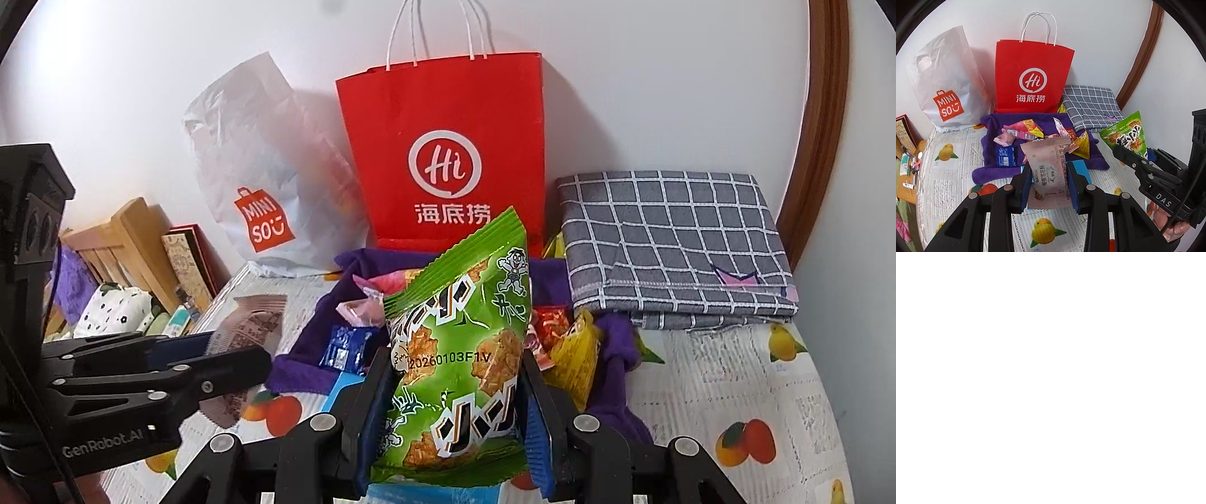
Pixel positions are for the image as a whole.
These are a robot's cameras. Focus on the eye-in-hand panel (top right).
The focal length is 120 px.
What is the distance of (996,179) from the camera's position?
0.850 ft

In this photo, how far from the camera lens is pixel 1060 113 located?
17.47 inches

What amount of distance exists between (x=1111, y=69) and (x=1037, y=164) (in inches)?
24.55

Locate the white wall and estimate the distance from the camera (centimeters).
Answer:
(1099, 39), 34.5 centimeters

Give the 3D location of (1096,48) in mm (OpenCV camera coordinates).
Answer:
(206, -369, 383)

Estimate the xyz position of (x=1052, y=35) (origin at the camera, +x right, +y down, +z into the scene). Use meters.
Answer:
(0.015, -0.348, 0.313)

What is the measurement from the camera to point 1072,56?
30.1cm

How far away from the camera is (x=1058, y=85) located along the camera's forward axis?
14.39 inches

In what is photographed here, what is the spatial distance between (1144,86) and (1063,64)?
53.3 centimetres

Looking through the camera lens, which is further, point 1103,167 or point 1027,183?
point 1103,167

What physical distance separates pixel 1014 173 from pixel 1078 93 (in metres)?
0.426

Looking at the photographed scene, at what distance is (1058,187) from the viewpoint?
10.5 cm

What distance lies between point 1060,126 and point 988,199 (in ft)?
1.062

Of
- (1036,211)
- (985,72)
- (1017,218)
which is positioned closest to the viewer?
(1017,218)

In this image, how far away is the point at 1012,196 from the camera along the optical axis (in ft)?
0.239

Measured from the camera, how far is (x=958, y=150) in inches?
10.97

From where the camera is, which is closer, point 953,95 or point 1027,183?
point 1027,183

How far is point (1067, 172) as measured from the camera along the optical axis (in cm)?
10.8

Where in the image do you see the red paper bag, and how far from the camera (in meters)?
[1032, 77], 0.320 meters
